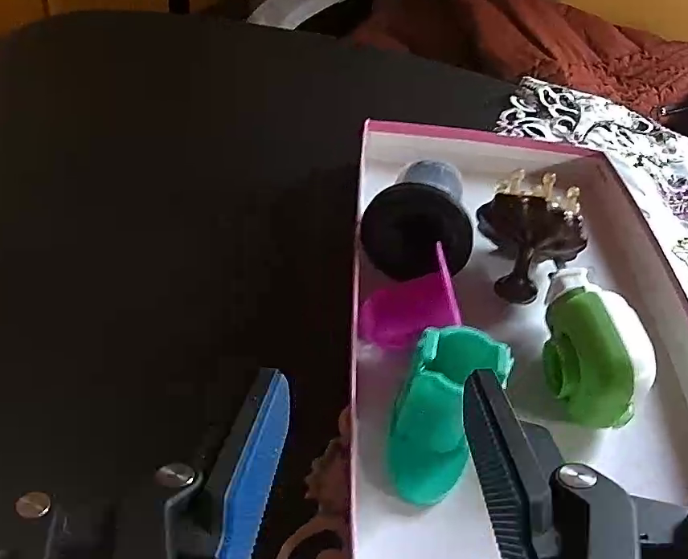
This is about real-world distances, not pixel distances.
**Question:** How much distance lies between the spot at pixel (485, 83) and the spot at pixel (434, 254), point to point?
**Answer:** roughly 0.304 metres

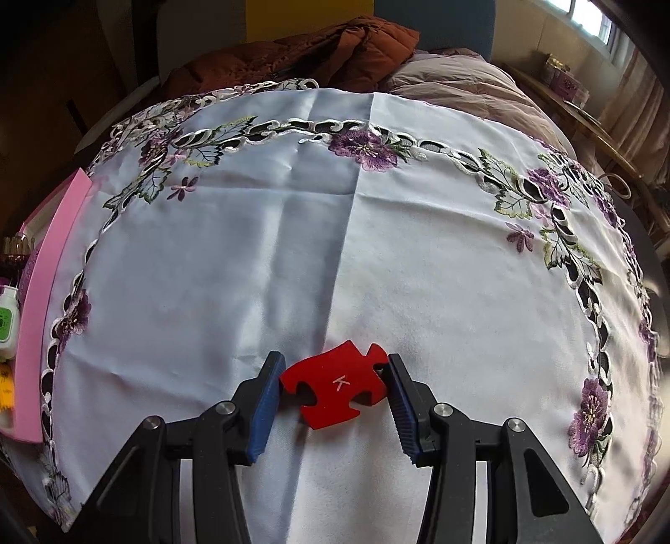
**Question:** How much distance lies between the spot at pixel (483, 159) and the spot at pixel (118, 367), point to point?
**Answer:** roughly 0.340 metres

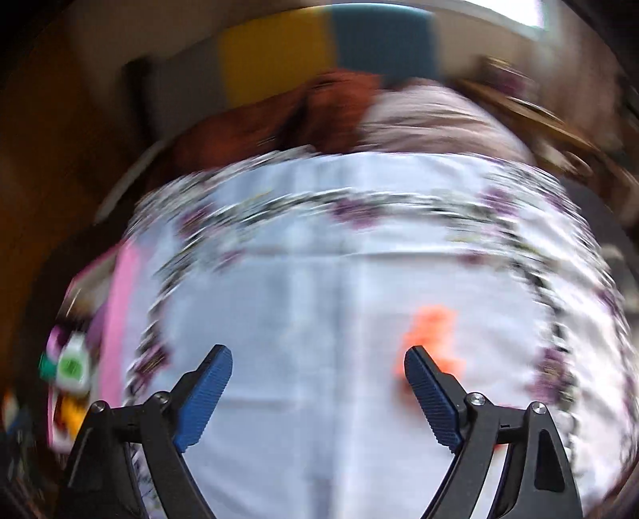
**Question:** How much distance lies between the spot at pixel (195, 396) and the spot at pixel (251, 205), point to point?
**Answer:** roughly 0.286 metres

